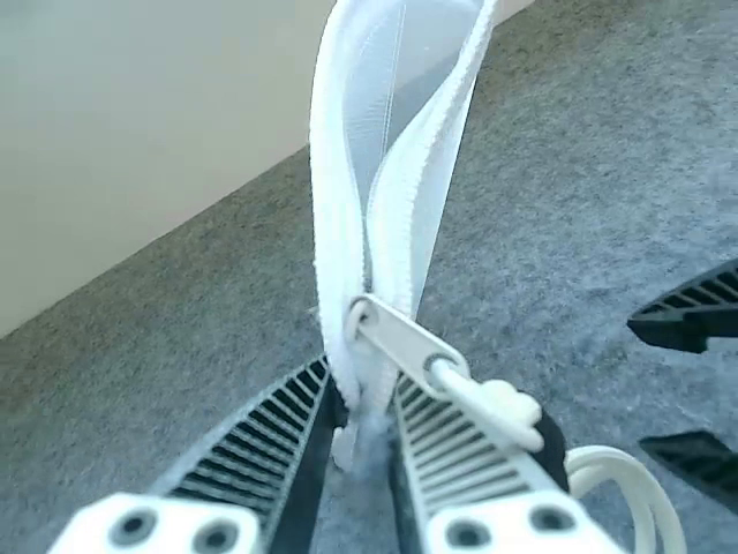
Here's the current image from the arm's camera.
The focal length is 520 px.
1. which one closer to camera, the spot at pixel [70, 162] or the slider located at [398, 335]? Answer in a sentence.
Checking the spot at pixel [70, 162] against the slider located at [398, 335], the one with less depth is the slider located at [398, 335].
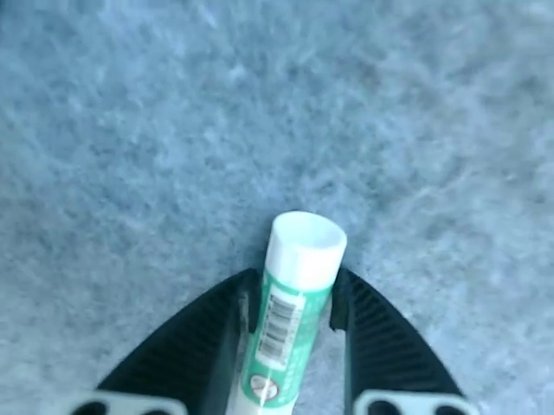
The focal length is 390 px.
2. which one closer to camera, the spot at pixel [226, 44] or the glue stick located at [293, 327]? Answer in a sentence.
Checking the spot at pixel [226, 44] against the glue stick located at [293, 327], the one with less depth is the spot at pixel [226, 44].
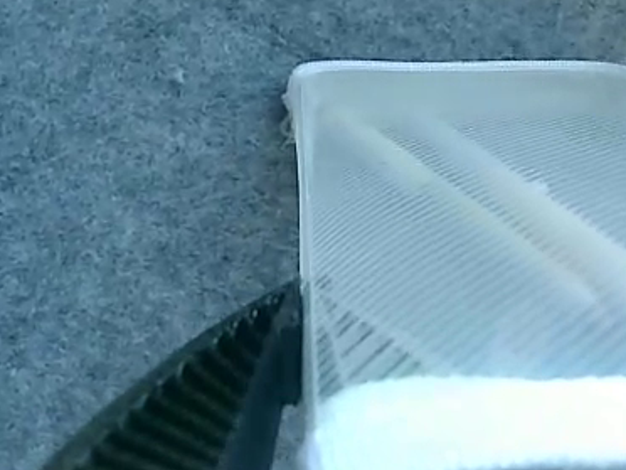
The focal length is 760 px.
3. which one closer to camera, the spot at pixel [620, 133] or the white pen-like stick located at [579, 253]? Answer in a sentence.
Checking the spot at pixel [620, 133] against the white pen-like stick located at [579, 253], the one with less depth is the white pen-like stick located at [579, 253].
